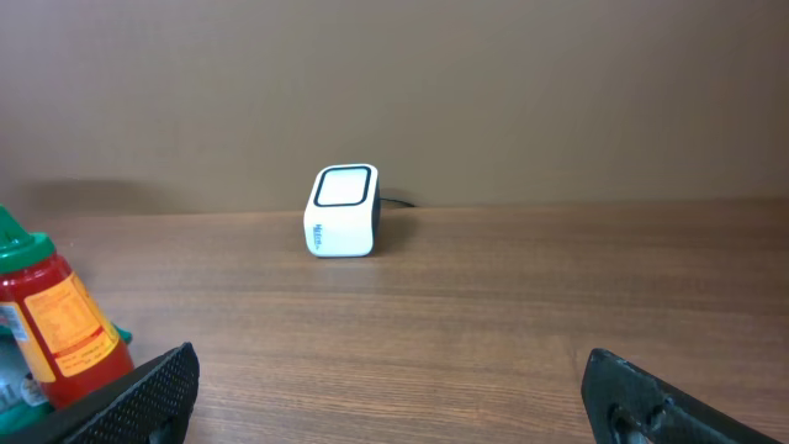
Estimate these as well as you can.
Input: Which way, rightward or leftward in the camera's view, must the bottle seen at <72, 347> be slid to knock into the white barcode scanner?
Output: Rightward.
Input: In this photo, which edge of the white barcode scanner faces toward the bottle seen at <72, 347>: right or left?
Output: Left.
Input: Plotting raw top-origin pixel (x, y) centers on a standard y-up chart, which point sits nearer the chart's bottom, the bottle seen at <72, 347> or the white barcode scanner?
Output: The white barcode scanner.
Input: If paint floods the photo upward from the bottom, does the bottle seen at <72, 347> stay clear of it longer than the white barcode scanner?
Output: No.
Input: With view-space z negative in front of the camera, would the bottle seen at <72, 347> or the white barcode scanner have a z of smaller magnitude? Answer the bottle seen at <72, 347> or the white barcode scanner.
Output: The bottle.
